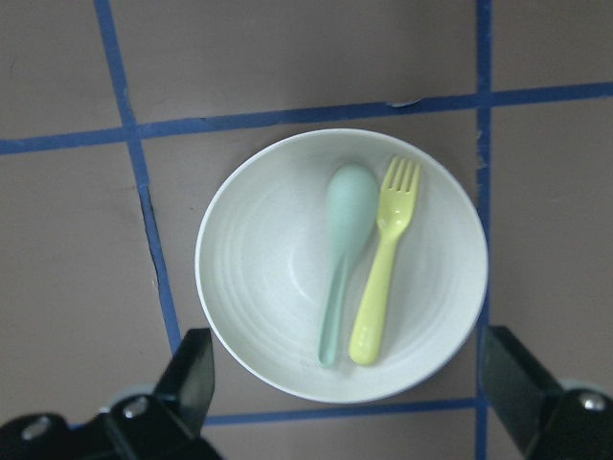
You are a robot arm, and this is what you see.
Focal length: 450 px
Query: I need to line up with the plate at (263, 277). How far sideways?
(a) 53 mm left
(b) 53 mm right
Result: a
Query: How much does the wrist need to advance for the fingertips to be even with the plate?
(a) 307 mm
(b) 172 mm
Result: b
